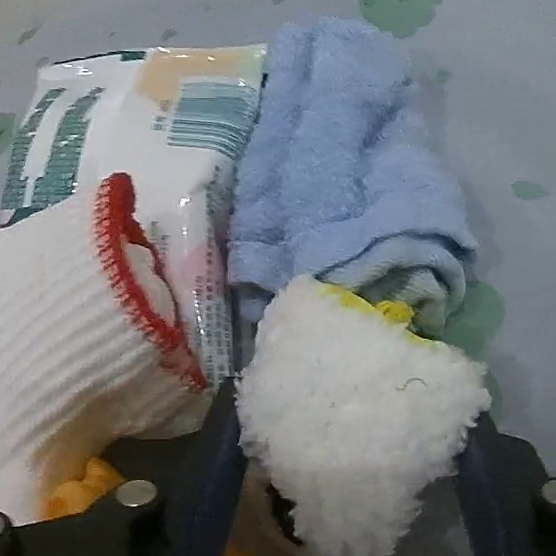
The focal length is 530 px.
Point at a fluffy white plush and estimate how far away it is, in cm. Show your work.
Location: (354, 412)
Edge pixels: (243, 374), (432, 480)
Size in pixels = √((432 - 243)² + (480 - 374)²) = 217 px
Actual size ≈ 4.2 cm
Distance from the camera = focal length × actual size / size in pixels = 530 × 4.2 / 217 = 10.3 cm
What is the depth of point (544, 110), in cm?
16.7
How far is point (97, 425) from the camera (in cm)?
10.2
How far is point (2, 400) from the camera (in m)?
0.092
